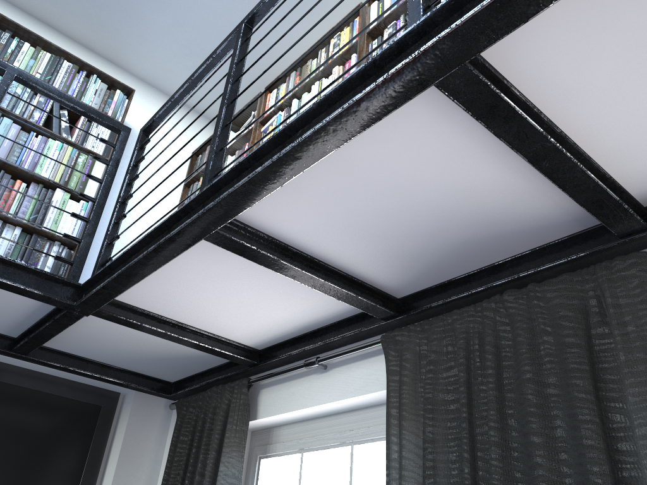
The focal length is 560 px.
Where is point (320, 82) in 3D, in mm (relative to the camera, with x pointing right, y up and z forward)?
(-15, 727, 2955)

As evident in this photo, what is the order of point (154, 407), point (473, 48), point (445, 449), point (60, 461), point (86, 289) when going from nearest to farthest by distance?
point (473, 48) < point (445, 449) < point (86, 289) < point (60, 461) < point (154, 407)

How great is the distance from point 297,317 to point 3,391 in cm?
167

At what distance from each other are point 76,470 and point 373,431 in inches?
68.2

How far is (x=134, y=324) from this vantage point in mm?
2335

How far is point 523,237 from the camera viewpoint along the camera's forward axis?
1.67 metres

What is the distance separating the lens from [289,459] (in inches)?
99.7

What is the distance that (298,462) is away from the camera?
2474mm

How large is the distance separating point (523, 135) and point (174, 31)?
2.99 metres

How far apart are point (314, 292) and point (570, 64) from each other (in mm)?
1248

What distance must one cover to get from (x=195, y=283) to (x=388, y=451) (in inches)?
35.9

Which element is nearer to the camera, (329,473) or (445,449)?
(445,449)

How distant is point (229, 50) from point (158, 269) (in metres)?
0.89

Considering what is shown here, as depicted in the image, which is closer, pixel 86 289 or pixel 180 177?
pixel 86 289

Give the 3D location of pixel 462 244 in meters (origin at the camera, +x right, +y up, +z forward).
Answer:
(0.43, -0.07, 1.73)

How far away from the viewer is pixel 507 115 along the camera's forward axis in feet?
3.83

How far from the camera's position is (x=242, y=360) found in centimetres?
262

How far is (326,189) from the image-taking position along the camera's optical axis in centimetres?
154

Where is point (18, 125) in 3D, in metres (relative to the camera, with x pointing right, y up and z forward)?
(-1.67, 0.52, 3.06)

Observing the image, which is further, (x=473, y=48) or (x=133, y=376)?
(x=133, y=376)

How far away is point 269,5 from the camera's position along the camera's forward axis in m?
2.00

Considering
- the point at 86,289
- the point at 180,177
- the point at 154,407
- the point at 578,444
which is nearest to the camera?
the point at 578,444

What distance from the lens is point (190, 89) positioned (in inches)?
93.8
